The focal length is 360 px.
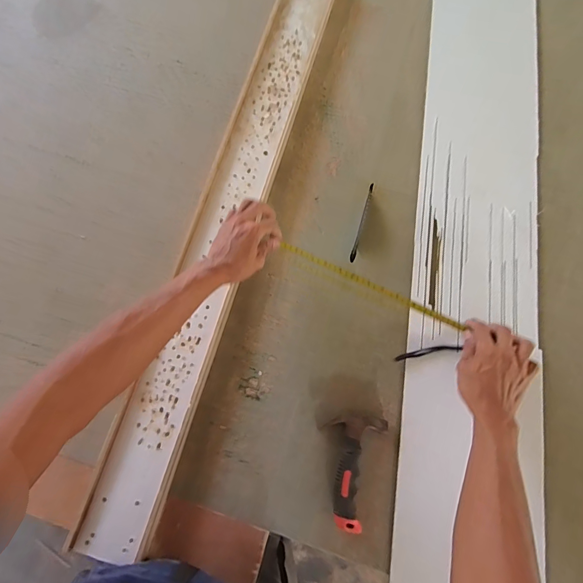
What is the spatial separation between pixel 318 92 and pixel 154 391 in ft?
2.080

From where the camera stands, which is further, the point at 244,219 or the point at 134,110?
the point at 134,110

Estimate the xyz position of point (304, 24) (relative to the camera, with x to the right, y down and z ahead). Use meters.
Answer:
(0.025, -0.555, 0.708)

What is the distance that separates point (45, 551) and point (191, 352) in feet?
3.910

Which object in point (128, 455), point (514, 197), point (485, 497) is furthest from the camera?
point (514, 197)

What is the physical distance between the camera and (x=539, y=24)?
2.494 feet

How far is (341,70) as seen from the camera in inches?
27.91

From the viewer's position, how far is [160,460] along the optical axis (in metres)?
0.561

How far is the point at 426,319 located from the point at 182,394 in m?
0.420

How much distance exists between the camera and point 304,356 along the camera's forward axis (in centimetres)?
61.5

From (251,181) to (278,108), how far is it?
0.539ft

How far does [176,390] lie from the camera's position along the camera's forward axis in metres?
0.584

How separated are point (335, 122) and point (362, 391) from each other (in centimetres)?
50.2

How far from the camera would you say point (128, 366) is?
397 millimetres

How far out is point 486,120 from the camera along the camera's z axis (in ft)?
2.255

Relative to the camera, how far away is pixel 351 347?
0.615 m

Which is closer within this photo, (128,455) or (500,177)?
(128,455)

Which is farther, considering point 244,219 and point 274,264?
point 274,264

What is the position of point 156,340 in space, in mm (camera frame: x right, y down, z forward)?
(-164, 58, 431)

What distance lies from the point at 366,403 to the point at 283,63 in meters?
0.659

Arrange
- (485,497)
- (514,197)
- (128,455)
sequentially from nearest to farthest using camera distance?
(485,497), (128,455), (514,197)

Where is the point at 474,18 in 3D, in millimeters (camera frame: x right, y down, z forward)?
(383, -577, 736)

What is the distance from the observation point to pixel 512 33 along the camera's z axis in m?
0.735
